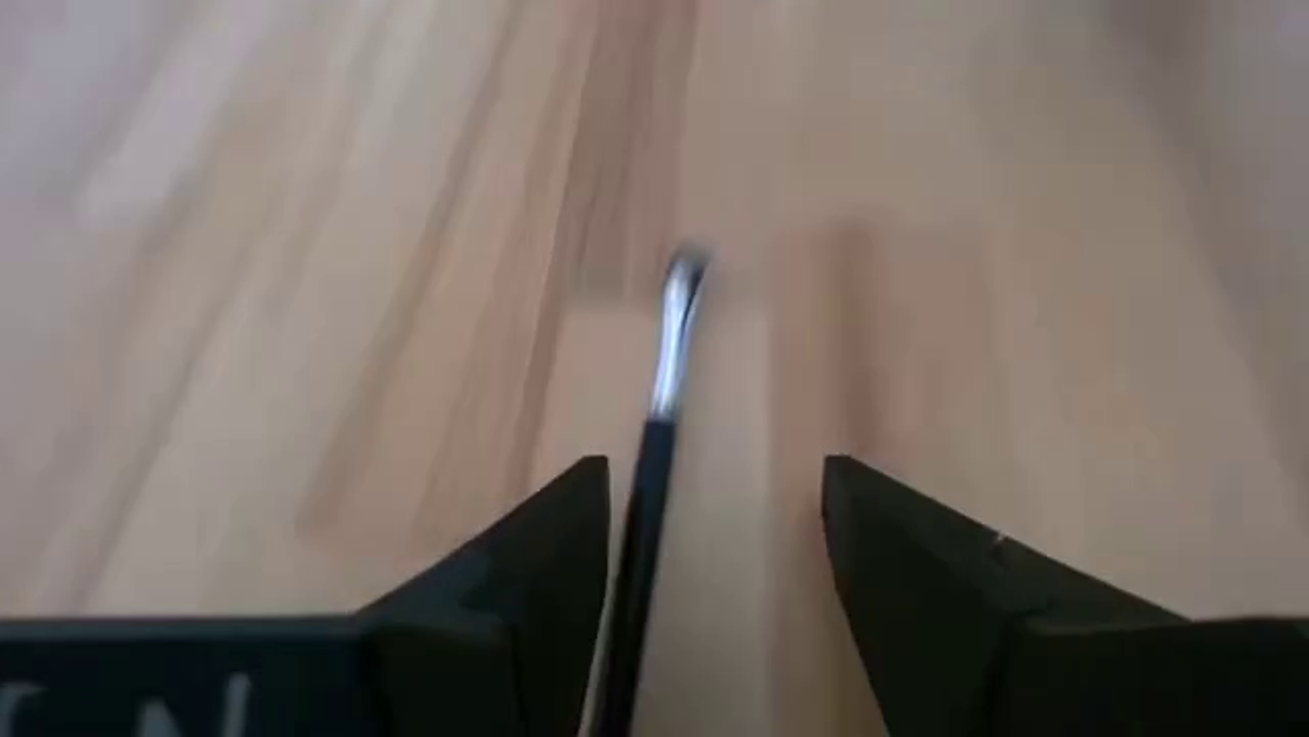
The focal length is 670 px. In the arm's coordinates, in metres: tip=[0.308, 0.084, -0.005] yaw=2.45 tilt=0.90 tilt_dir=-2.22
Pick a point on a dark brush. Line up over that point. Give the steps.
Dark brush: pixel (651, 492)
Spot straight below the gripper: (719, 506)
Error right in the image ≈ -0.013 m
Error up in the image ≈ 0.003 m
Image right, in the arm's axes = (cos(yaw), sin(yaw)) = (cos(2.45), sin(2.45)) = (-0.770, 0.638)
Image up, in the arm's axes = (-sin(yaw), cos(yaw)) = (-0.638, -0.770)
Move = error right * image right + error up * image up = -0.013 * (-0.770, 0.638) + 0.003 * (-0.638, -0.770) = (0.008, -0.011) m
Goal = tip + move = (0.308, 0.084) + (0.008, -0.011) = (0.316, 0.073) m
Length of the move = sqrt(0.008^2 + (-0.011)^2) = 0.014 m
Lined up to begin with (within 0.02 m)? 0.014 < 0.02, so yes
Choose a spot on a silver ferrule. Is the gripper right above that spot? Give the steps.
Silver ferrule: pixel (673, 357)
Spot straight below the gripper: (719, 506)
Error right in the image ≈ -0.008 m
Error up in the image ≈ 0.031 m
Image right, in the arm's axes = (cos(yaw), sin(yaw)) = (cos(2.45), sin(2.45)) = (-0.770, 0.638)
Image up, in the arm's axes = (-sin(yaw), cos(yaw)) = (-0.638, -0.770)
Move = error right * image right + error up * image up = -0.008 * (-0.770, 0.638) + 0.031 * (-0.638, -0.770) = (-0.014, -0.029) m
Goal = tip + move = (0.308, 0.084) + (-0.014, -0.029) = (0.294, 0.055) m
Length of the move = sqrt((-0.014)^2 + (-0.029)^2) = 0.032 m
Lined up (within 0.02 m)? 0.032 >= 0.02, so no
